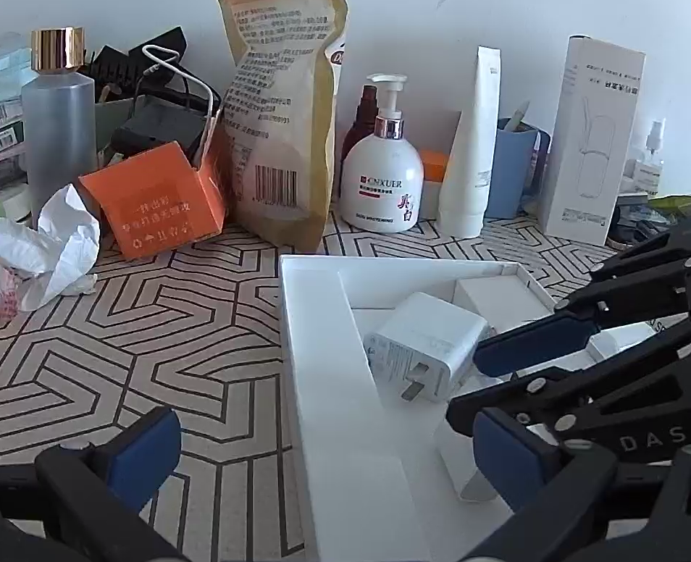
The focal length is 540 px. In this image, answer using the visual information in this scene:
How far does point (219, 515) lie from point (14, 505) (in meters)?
0.14

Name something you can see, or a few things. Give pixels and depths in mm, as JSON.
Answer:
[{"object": "patterned table", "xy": [99, 348], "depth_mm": 299}, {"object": "adapter", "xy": [425, 352], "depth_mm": 282}]

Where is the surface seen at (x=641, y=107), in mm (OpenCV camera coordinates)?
(382, -223, 596)

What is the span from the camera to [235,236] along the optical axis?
0.46 m

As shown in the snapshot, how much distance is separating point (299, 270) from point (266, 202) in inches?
4.20

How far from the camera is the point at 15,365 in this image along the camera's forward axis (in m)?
0.27

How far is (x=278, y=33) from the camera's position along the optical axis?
412 millimetres

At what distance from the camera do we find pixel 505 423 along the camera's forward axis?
13.0 centimetres

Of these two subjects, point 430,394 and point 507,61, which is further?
point 507,61

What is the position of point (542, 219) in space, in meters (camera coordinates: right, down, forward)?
(0.215, -0.067, 0.564)

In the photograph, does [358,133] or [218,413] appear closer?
[218,413]

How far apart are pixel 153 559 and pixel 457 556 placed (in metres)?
0.17

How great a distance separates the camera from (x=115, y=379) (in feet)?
0.91

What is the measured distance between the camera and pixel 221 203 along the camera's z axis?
16.84 inches

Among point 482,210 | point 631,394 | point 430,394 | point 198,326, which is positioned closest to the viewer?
point 631,394

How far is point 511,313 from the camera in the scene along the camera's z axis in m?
0.33

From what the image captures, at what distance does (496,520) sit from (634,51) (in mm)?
463

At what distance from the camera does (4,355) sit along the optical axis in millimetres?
278
